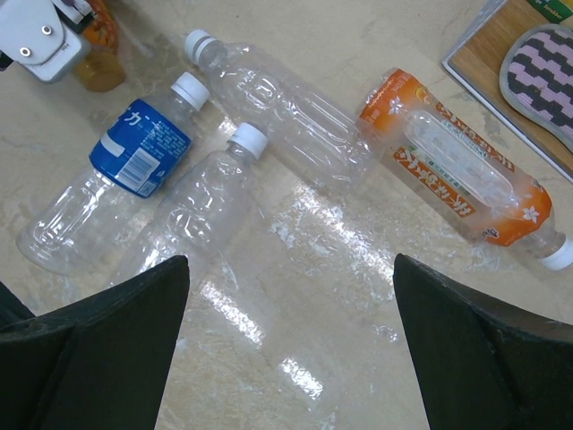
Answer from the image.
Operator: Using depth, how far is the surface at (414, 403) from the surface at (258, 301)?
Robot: ~17.7 cm
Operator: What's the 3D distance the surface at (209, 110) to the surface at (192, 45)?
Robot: ~6.1 cm
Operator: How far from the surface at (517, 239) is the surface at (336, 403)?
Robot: ~22.0 cm
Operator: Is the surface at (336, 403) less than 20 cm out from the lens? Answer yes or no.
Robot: no
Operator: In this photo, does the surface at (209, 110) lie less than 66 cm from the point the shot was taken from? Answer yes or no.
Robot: yes
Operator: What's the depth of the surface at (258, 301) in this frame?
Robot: ~34.2 cm
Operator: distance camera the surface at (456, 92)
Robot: ~35.0 cm
